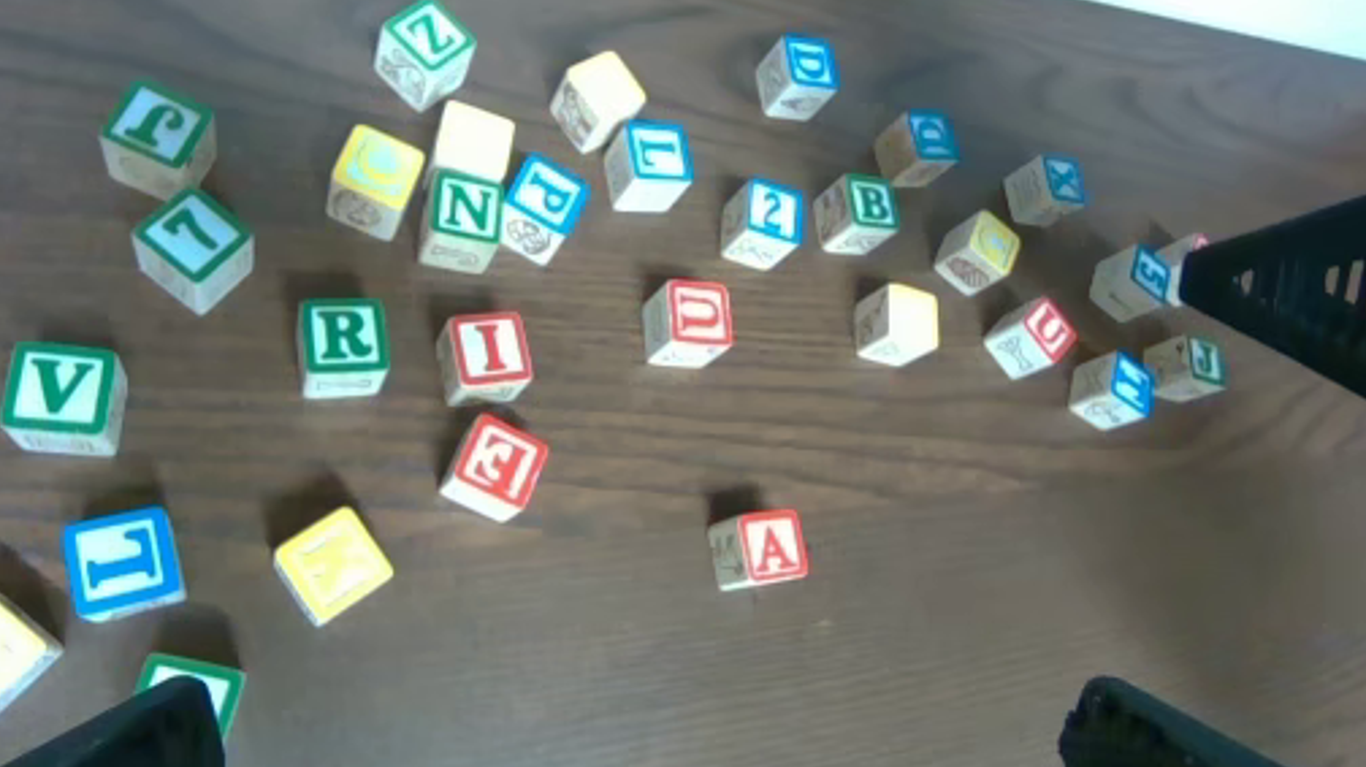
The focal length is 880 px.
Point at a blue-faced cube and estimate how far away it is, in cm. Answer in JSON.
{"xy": [120, 548], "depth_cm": 28.3}
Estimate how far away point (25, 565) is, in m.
0.297
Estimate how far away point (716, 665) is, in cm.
38.5
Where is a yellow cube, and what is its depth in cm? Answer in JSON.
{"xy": [332, 565], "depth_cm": 30.7}
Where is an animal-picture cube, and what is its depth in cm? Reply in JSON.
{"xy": [155, 136], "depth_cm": 32.4}
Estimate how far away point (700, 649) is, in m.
0.384
